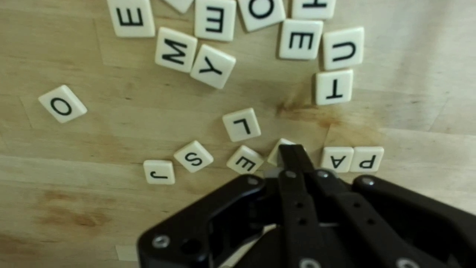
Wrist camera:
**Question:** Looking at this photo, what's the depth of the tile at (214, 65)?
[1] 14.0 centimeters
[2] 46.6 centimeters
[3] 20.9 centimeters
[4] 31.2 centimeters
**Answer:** [1] 14.0 centimeters

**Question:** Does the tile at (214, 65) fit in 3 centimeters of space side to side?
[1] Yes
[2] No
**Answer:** [1] Yes

